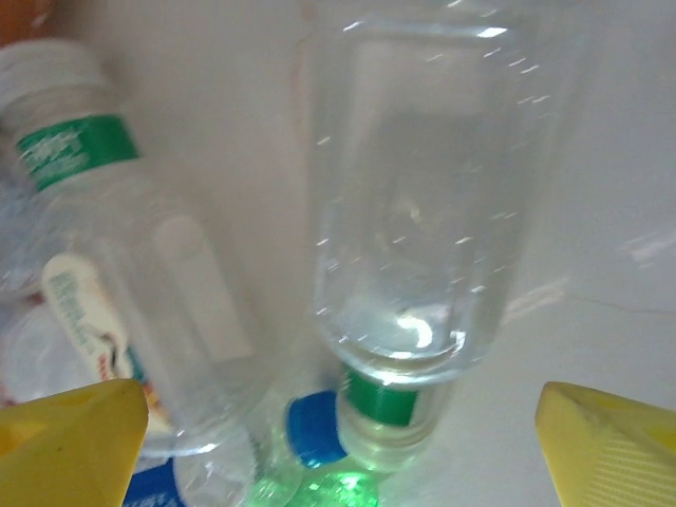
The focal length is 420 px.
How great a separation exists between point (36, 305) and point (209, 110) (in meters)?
0.120

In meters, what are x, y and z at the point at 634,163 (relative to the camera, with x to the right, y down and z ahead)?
(0.096, -0.029, 0.132)

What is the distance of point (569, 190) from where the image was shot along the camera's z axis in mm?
141

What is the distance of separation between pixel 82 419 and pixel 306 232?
116mm

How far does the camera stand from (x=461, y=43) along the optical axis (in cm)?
13.5

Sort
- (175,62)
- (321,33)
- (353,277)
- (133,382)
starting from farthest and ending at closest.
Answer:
(175,62) → (321,33) → (353,277) → (133,382)

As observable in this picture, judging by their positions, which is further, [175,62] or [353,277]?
[175,62]

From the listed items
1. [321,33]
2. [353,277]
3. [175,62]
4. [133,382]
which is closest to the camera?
[133,382]

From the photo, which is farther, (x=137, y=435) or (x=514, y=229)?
(x=514, y=229)

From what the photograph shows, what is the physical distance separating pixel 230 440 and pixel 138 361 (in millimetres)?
59

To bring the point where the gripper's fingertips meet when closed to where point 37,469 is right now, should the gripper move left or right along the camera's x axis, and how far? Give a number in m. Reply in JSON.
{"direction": "left", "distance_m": 0.046}

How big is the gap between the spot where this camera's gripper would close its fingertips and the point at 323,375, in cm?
11.1

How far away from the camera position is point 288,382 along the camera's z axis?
21.0cm

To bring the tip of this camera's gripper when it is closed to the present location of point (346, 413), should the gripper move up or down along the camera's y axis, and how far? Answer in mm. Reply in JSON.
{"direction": "down", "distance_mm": 28}

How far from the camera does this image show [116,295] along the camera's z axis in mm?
146

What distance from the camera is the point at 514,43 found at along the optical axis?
0.131 meters

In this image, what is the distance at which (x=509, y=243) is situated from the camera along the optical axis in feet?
0.502

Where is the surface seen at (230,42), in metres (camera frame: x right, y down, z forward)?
(-0.040, -0.081, 0.158)

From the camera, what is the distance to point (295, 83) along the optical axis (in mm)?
156

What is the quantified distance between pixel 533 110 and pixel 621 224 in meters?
0.049

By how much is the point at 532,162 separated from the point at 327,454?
14.1 cm

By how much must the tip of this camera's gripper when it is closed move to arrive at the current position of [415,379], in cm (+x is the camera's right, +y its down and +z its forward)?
(2.2, 0.4, 2.9)

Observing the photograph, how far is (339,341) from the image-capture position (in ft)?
0.411

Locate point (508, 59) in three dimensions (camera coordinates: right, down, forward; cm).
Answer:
(5.6, -6.2, 13.2)

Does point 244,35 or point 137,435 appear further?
point 244,35

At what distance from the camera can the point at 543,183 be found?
14.2 cm

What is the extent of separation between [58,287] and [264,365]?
3.56 inches
